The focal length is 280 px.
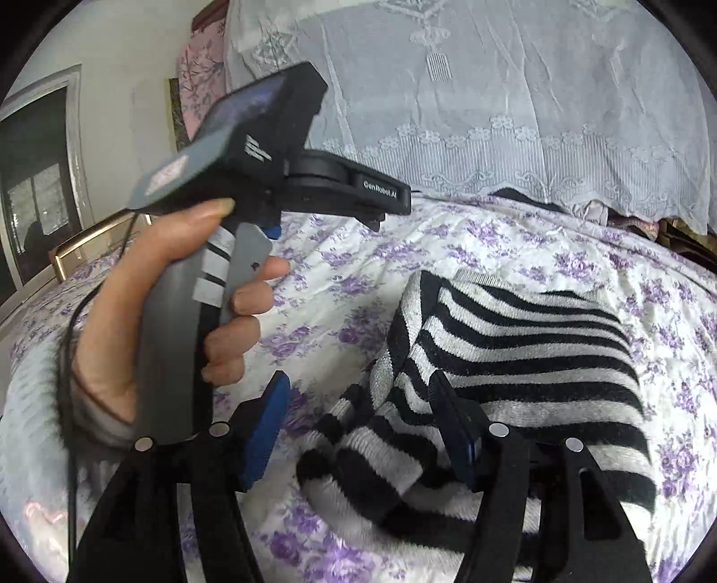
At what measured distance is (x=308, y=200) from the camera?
127 mm

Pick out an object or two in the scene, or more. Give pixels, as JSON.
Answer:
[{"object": "black-and-white striped knit garment", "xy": [516, 332]}]

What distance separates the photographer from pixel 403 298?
188 millimetres

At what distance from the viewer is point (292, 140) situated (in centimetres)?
11.5

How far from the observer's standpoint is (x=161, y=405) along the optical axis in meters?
0.085

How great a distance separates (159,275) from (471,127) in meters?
0.648

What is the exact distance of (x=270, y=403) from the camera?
9.6 cm

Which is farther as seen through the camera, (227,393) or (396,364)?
(227,393)

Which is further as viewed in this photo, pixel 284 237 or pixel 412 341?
pixel 284 237

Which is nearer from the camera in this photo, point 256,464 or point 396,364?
point 256,464

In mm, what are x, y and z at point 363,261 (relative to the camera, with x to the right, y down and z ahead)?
(5, -58, 356)

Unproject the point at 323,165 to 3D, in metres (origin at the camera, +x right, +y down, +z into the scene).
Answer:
(-0.017, -0.064, 0.114)

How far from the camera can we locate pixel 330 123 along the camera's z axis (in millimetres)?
634

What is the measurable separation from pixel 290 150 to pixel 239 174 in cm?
3.8

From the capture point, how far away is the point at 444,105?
0.487 m

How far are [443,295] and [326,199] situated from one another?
10.7 cm

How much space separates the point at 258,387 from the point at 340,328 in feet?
0.282

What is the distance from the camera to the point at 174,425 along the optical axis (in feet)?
0.286
